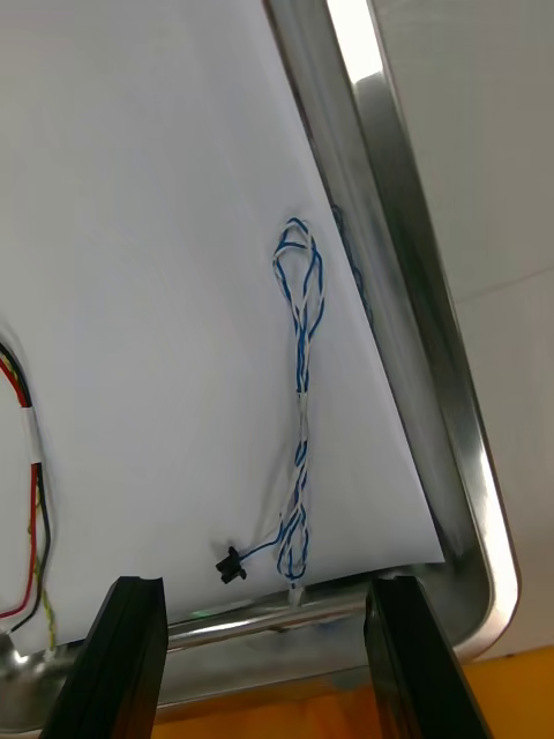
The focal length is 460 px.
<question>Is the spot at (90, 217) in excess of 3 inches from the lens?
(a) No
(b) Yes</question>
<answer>(b) Yes</answer>
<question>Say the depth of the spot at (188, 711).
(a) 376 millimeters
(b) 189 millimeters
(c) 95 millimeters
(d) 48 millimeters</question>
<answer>(b) 189 millimeters</answer>
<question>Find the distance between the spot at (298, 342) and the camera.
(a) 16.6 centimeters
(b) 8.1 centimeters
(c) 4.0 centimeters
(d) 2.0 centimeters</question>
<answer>(a) 16.6 centimeters</answer>
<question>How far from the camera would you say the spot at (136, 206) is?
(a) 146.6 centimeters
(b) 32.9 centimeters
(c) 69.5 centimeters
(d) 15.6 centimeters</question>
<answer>(d) 15.6 centimeters</answer>
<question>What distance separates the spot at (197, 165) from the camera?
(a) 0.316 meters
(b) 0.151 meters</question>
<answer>(b) 0.151 meters</answer>
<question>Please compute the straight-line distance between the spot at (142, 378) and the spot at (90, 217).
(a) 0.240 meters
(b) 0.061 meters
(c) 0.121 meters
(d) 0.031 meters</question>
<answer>(b) 0.061 meters</answer>
